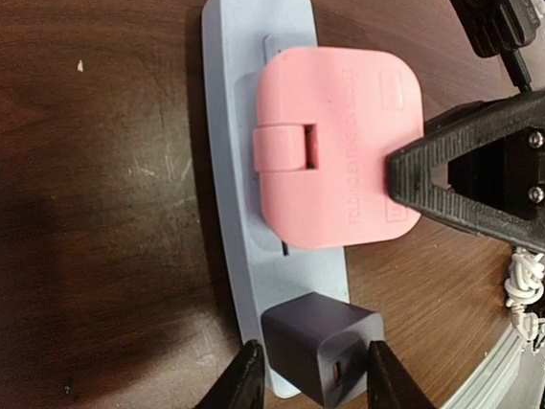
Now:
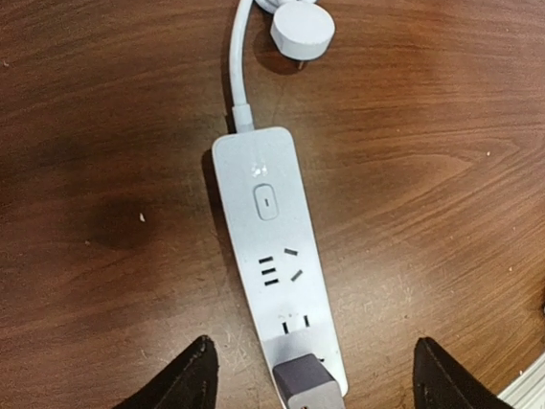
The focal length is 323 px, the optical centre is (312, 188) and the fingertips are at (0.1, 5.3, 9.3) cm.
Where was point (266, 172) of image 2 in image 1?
[280, 23]
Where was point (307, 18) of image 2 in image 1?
out of view
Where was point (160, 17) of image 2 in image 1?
out of view
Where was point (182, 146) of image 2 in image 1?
out of view
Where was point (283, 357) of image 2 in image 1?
[280, 296]
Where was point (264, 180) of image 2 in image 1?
[277, 30]
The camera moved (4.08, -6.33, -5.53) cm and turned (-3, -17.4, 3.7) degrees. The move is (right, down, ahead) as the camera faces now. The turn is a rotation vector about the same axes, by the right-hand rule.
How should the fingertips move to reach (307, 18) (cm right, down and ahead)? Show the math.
Same point in image 1: out of view, so can't triangulate
Estimated depth ≈ 17.1 cm
Right of the camera ≈ -0.2 cm
Down from the camera ≈ -9.9 cm
From the fingertips = (right, down, depth) - fingertips = (-0.2, -9.9, 17.1) - (0.1, 5.3, 9.3) = (-0.3, -15.2, 7.8) cm
Is that point where the fingertips would close? no
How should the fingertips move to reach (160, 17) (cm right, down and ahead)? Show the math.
Same point in image 1: out of view, so can't triangulate
Estimated depth ≈ 17.2 cm
Right of the camera ≈ -9.7 cm
Down from the camera ≈ -11.0 cm
From the fingertips = (right, down, depth) - fingertips = (-9.7, -11.0, 17.2) - (0.1, 5.3, 9.3) = (-9.8, -16.3, 7.9) cm
Is that point where the fingertips would close? no
